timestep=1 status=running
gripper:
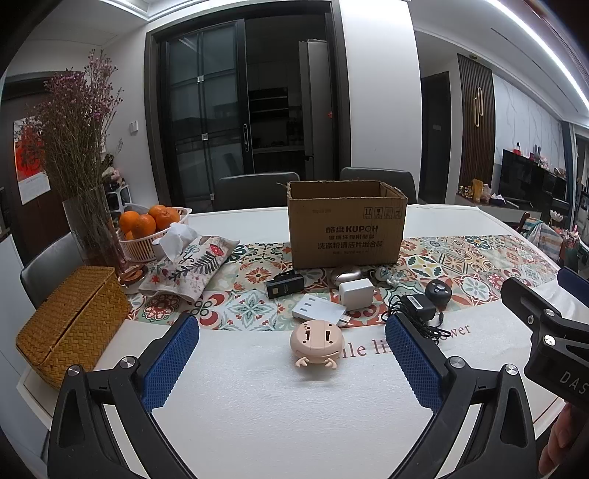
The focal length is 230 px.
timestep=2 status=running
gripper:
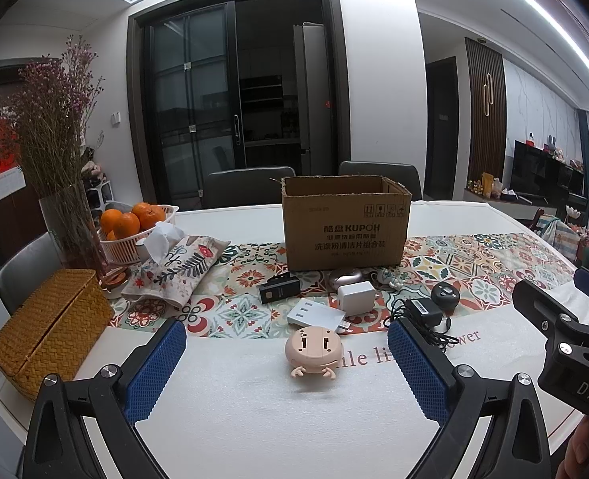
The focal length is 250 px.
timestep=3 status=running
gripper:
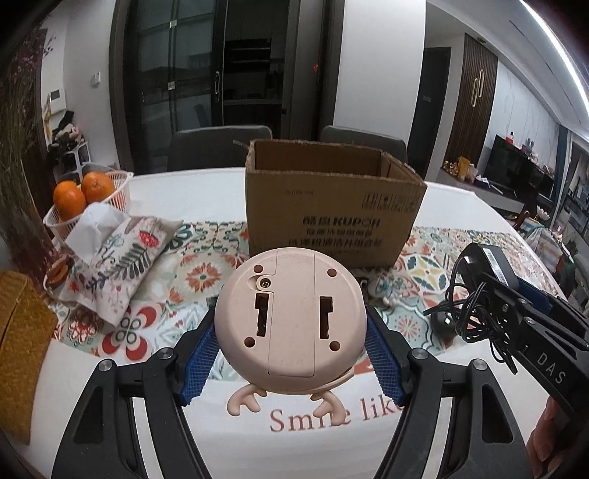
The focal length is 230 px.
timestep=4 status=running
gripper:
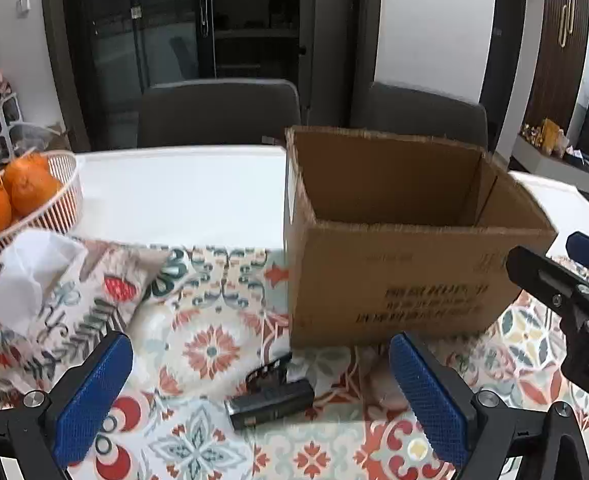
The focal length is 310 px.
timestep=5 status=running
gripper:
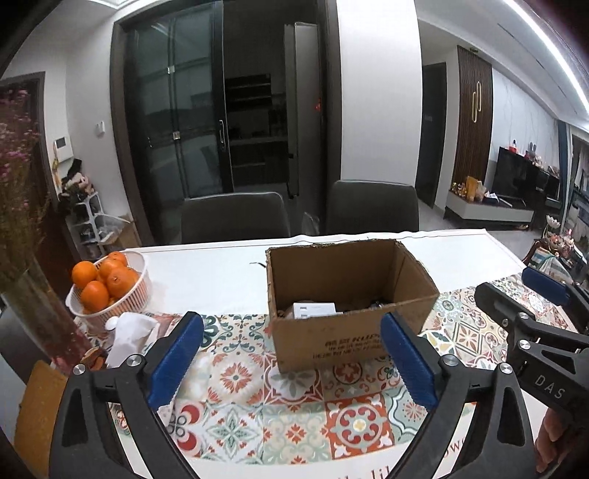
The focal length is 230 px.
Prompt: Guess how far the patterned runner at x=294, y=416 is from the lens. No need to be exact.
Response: Estimated at 10 inches.

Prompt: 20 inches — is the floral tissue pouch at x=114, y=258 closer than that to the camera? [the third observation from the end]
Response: Yes

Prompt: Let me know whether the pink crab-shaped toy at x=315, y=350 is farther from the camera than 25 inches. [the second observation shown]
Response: No

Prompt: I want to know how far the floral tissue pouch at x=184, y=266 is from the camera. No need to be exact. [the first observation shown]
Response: Estimated at 15 inches.

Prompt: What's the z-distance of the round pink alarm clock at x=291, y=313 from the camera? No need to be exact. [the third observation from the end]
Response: I'd estimate 3 inches.

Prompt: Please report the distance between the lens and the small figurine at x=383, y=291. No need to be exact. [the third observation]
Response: That's 11 inches.

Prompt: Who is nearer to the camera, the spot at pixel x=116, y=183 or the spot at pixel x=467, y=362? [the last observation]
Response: The spot at pixel x=467, y=362 is closest.

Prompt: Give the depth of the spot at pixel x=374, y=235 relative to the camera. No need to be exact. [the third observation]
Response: Somewhere near 11 inches.

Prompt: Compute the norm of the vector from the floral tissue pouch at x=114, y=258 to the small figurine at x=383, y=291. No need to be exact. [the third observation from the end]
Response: Straight line: 14 inches.

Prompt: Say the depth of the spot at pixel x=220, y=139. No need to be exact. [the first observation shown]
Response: Its depth is about 60 inches.

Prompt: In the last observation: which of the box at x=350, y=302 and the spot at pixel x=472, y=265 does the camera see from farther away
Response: The spot at pixel x=472, y=265, it's more distant.

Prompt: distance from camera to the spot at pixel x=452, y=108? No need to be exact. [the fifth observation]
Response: 71 inches, roughly.

